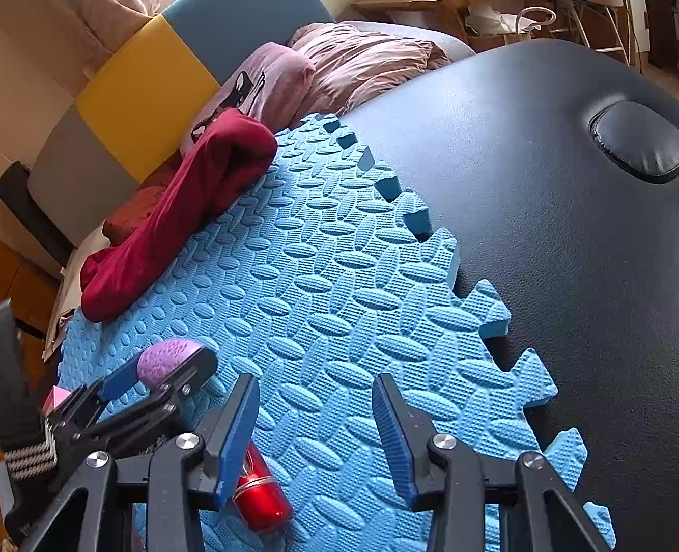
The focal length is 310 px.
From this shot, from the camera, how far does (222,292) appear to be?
0.240m

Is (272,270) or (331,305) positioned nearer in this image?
(331,305)

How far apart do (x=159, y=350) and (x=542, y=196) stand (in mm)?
285

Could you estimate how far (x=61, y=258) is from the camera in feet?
2.806

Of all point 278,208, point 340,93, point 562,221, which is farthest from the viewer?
point 340,93

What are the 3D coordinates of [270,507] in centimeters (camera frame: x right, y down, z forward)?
(-3.1, 10.9, 11.5)

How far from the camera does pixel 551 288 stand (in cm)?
14.0

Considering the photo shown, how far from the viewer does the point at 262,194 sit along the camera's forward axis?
293 millimetres

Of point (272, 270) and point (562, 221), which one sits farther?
point (272, 270)

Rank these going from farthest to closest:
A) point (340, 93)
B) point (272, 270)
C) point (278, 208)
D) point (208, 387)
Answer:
point (340, 93) > point (278, 208) > point (272, 270) > point (208, 387)

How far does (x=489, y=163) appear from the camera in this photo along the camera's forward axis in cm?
20.5

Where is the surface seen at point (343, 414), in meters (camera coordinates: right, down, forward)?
(0.003, 0.071, 0.150)

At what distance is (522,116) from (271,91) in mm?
391

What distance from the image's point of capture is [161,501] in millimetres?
46

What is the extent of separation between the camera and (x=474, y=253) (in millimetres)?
172

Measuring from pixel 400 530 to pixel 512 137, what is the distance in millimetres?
278

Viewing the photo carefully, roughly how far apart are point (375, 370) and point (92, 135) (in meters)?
1.006

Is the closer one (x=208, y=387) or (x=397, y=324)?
(x=397, y=324)

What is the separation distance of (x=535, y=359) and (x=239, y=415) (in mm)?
131

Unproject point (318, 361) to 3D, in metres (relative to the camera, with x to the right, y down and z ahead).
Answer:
(-0.012, 0.049, 0.173)

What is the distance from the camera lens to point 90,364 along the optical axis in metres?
0.292

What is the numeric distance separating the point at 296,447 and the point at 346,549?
63 millimetres

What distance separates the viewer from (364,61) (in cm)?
38.8
